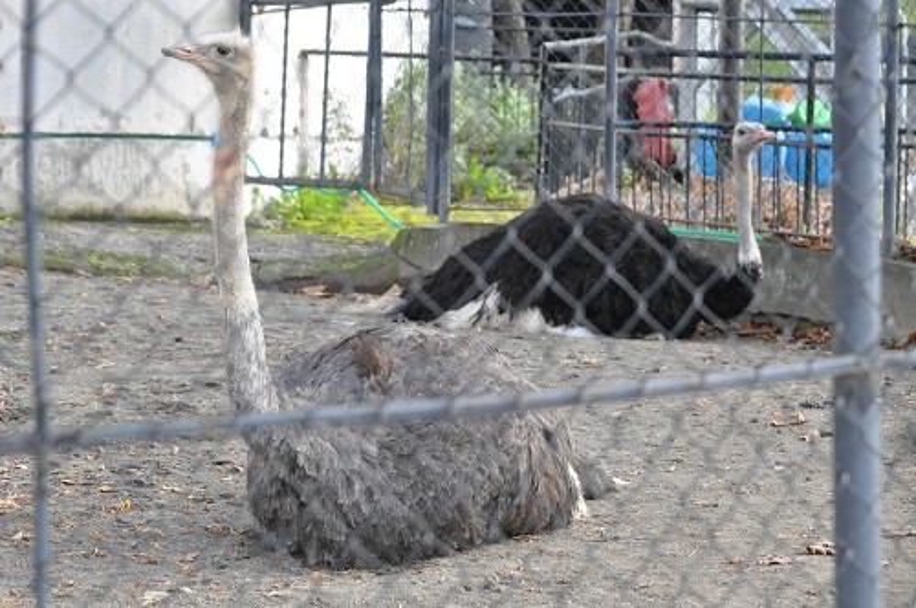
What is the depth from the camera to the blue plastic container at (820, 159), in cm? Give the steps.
Edges: (819, 131), (819, 187)
True span across the view: about 31.7 cm
Span in pixels = 187 - 131 = 56 px
Focal length: about 3010 px
Distance from the camera = focal length * true span / span in pixels = 3010 * 31.7 / 56 = 1703.9 cm
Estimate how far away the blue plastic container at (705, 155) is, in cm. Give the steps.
Edges: (704, 128), (705, 175)
True span across the view: about 28.2 cm
Span in pixels = sqrt((705 - 704)^2 + (175 - 128)^2) = 47 px
Distance from the camera = focal length * true span / span in pixels = 3010 * 28.2 / 47 = 1806.0 cm
